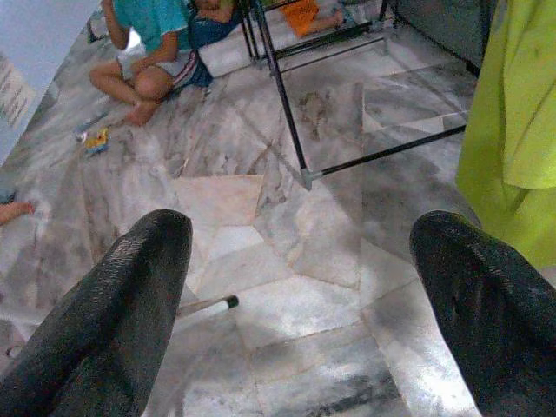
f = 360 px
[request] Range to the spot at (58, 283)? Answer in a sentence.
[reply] The camera is 37.7 in from the spot at (58, 283).
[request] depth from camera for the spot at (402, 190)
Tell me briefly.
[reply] Somewhere near 35.9 in.
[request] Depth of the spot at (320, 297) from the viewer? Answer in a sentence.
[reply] The camera is 31.0 in from the spot at (320, 297).
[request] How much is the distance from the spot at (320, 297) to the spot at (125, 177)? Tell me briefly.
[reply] Around 31.4 in, point to point.
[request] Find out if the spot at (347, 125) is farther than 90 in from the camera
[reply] no
